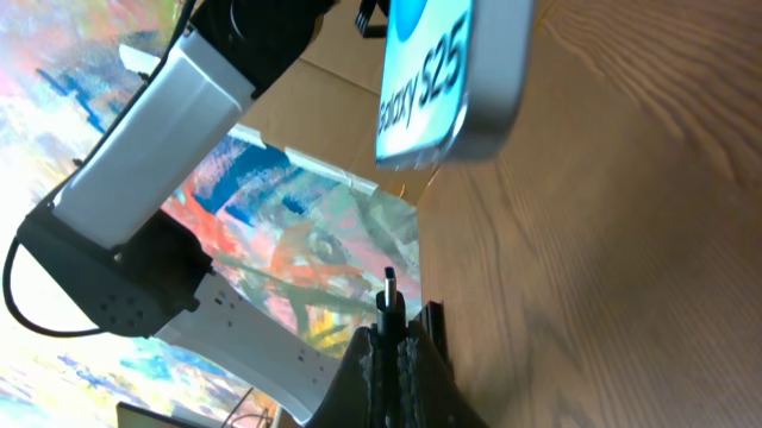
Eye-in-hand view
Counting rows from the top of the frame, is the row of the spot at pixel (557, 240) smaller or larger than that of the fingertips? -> smaller
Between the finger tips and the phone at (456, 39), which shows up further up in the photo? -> the phone at (456, 39)
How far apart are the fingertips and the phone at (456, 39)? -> 7.4 centimeters
